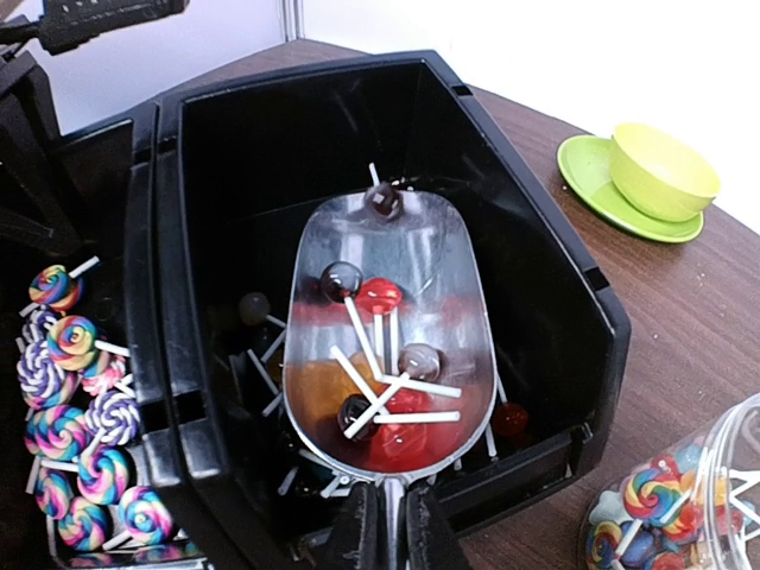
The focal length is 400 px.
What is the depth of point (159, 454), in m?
0.074
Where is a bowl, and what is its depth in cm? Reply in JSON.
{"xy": [645, 172], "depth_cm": 26.0}
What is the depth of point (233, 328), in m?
0.137
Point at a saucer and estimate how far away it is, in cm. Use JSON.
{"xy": [584, 153], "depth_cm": 34.2}
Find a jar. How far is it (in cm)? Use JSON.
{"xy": [682, 513], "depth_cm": 10.9}
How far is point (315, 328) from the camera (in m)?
0.122
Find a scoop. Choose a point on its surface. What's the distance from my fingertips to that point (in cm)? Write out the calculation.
Where the fingertips would meet: pixel (392, 497), depth ≈ 9.2 cm
Scoop: pixel (418, 248), depth ≈ 14.4 cm
Ahead = object depth - fingertip depth = 14.4 - 9.2 = 5.2 cm
Right of the fingertips ≈ 1.0 cm
Down from the fingertips ≈ -6.6 cm
Straight-line distance = √(ahead² + right² + down²) = √(5.2² + 1.0² + (-6.6)²) = 8.5 cm
